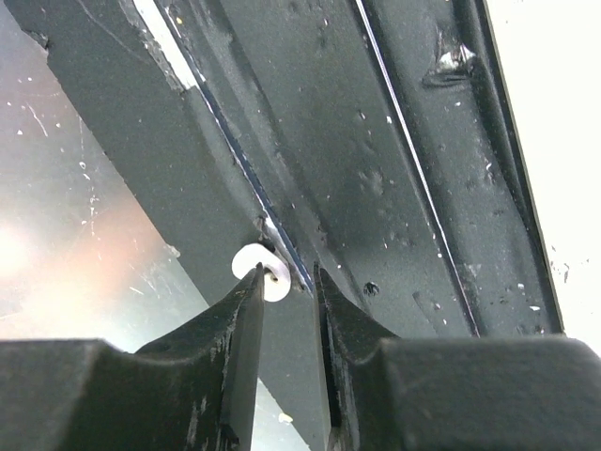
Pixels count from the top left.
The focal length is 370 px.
How far away does the point at [111, 163] sit from the point where this was shot? Round it.
17cm
Report the depth value at the point at [476, 148]. Round it.
12cm
Find the real distance, not the image one, between the point at [175, 182] and the point at [178, 17]. Round it.
7cm
Give the 3D distance separating the point at [303, 417] and the point at [111, 163]. Round it.
18cm
The point at [273, 373] further away than the point at [206, 409]? Yes or no?
yes
Calculate the distance from the point at [273, 373] to the point at [206, 409]. Round it.
16cm
Say whether the point at [175, 182] is located less than 40cm from the camera that shot this. Yes or no?
yes
